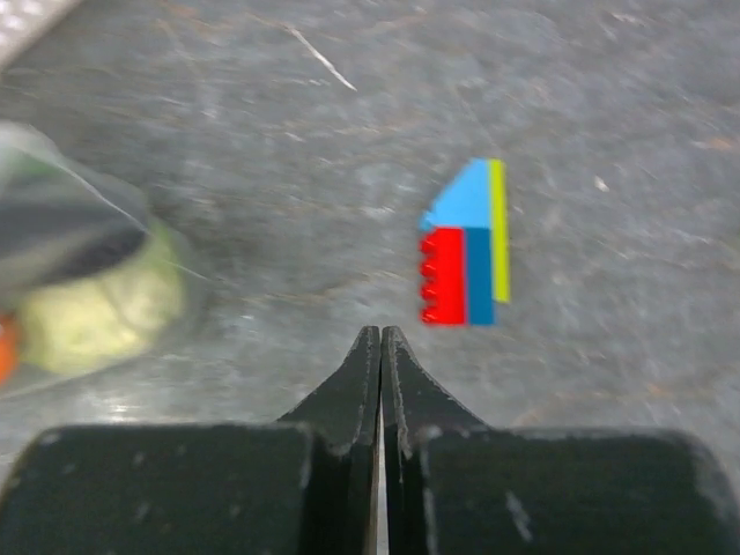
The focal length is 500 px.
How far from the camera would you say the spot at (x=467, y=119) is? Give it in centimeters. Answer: 37.0 cm.
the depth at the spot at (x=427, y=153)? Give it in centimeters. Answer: 36.3 cm.
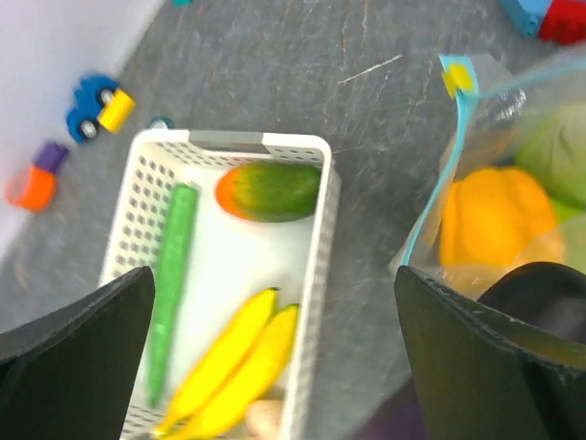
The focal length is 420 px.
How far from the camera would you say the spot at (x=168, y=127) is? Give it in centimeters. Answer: 50.8 cm.
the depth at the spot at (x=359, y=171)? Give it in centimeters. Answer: 42.2 cm.
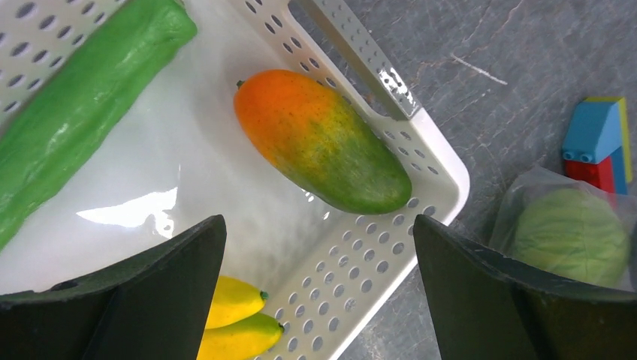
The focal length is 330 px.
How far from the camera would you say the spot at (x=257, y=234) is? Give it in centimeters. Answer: 23.4 cm.
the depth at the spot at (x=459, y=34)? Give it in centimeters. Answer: 26.0 cm.
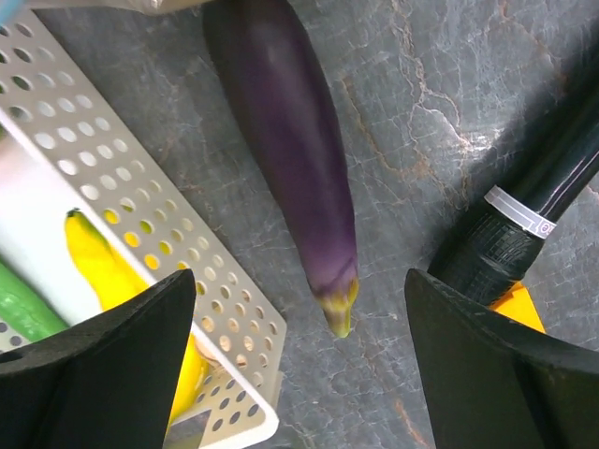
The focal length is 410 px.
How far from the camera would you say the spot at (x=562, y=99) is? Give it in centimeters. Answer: 20.5 cm.
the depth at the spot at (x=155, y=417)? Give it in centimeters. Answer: 10.8 cm.
